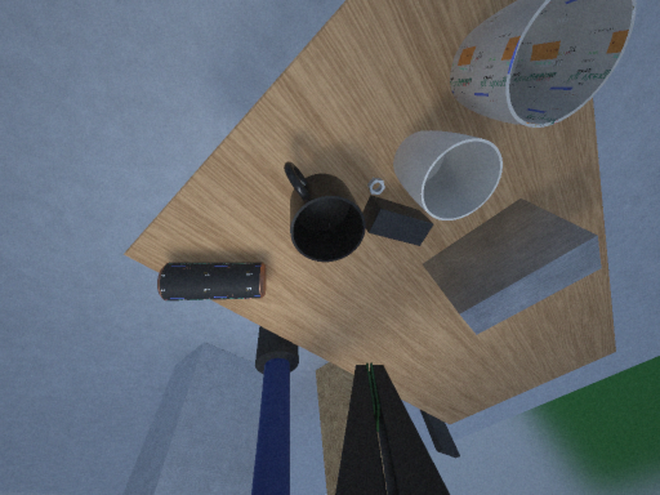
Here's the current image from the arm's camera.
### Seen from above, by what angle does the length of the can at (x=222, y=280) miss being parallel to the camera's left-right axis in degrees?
About 6°

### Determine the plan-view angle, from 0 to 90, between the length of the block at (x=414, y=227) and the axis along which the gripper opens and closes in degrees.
About 23°

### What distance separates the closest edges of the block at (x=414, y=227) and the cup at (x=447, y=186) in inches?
About 0.9 inches

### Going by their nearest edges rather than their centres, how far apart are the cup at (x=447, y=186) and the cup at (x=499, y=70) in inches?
About 0.9 inches

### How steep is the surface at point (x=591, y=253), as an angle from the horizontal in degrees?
About 0°

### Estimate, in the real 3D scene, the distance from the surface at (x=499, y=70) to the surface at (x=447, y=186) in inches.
About 5.0 inches

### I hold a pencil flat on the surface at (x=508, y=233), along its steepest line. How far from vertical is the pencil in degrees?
About 0°

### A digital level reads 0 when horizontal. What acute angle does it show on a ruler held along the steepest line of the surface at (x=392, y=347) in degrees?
About 0°

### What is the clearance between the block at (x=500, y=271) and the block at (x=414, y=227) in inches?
About 3.2 inches

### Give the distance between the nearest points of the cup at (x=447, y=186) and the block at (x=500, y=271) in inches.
About 5.0 inches

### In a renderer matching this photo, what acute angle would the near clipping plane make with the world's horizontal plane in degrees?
About 35°

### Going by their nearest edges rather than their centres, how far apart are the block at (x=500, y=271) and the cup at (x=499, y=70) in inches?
About 6.2 inches

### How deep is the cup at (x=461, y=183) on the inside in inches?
About 3.6 inches

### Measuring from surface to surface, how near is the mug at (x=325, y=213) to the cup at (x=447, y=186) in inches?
About 2.3 inches

